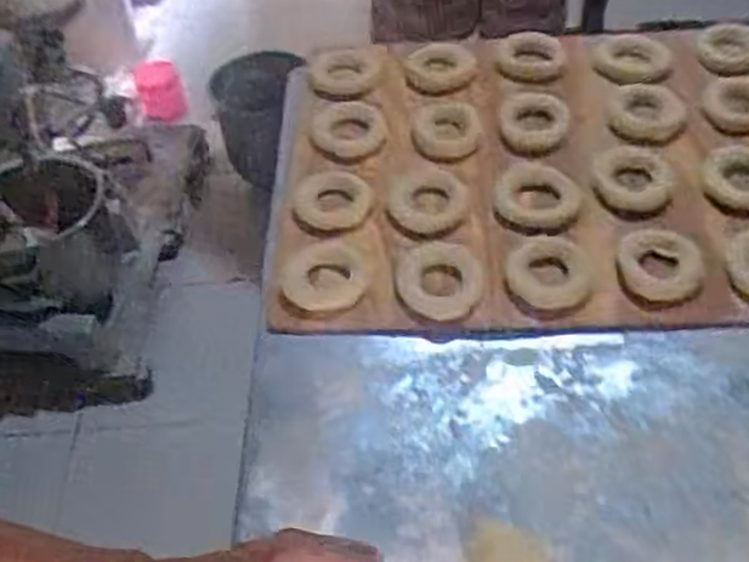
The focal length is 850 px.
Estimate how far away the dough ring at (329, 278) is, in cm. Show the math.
Edge pixels: (278, 280), (369, 280)
Real size ≈ 7.9 cm
Apparent size = 369 − 278 = 91 px
Depth = focal length × real size ÷ apparent size = 850 × 7.9 ÷ 91 = 73.8 cm
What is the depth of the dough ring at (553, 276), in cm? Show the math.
Edge pixels: (504, 276), (591, 276)
Real size ≈ 7.5 cm
Apparent size = 591 − 504 = 87 px
Depth = focal length × real size ÷ apparent size = 850 × 7.5 ÷ 87 = 73.3 cm
